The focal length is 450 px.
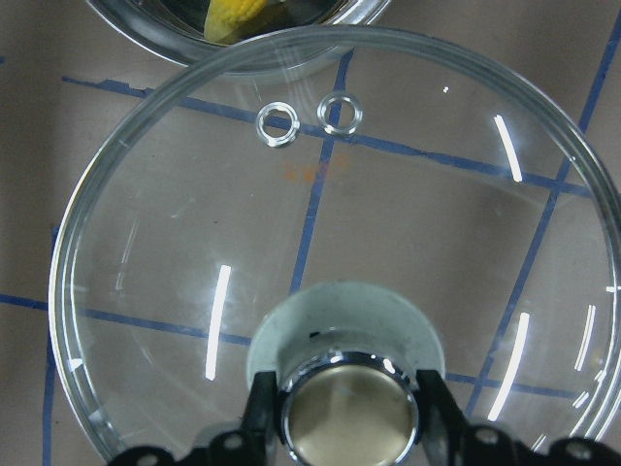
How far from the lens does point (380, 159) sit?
43.8cm

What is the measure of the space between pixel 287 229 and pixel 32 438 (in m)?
0.40

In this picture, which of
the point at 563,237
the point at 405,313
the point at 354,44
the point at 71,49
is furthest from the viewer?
the point at 563,237

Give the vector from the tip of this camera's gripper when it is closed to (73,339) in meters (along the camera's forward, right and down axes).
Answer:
(0.029, -0.113, -0.014)

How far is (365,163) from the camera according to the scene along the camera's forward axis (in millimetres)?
438

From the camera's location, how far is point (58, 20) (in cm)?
39.0

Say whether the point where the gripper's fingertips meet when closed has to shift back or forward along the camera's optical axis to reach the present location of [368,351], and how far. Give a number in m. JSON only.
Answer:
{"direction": "back", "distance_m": 0.018}

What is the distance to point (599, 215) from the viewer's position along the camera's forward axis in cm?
19.7

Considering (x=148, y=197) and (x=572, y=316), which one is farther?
(x=572, y=316)

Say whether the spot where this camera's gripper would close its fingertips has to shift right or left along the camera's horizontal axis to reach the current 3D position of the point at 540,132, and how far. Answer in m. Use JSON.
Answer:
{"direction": "right", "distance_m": 0.086}

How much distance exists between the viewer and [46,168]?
43.0 centimetres

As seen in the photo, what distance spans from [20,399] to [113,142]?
472mm

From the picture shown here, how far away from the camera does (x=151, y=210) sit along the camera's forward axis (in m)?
0.43

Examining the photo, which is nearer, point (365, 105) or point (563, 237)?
point (365, 105)

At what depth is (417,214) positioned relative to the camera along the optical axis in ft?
1.50

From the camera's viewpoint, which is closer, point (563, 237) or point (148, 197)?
point (148, 197)

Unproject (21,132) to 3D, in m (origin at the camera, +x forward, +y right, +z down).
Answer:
(0.418, -0.276, -0.091)

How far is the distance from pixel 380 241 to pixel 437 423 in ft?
1.12

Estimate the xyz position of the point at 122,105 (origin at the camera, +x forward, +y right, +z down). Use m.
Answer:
(0.414, -0.179, -0.115)

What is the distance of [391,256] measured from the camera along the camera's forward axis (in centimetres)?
46.9

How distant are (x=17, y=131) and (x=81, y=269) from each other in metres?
0.31

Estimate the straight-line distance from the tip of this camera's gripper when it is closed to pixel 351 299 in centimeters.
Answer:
3.5

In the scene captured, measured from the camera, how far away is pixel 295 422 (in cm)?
13.7

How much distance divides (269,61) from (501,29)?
30.3 centimetres

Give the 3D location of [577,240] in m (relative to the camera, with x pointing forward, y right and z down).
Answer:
(0.471, 0.275, 0.011)

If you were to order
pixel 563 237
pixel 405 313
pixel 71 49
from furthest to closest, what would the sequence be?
pixel 563 237 → pixel 71 49 → pixel 405 313

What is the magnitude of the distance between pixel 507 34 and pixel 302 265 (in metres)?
0.29
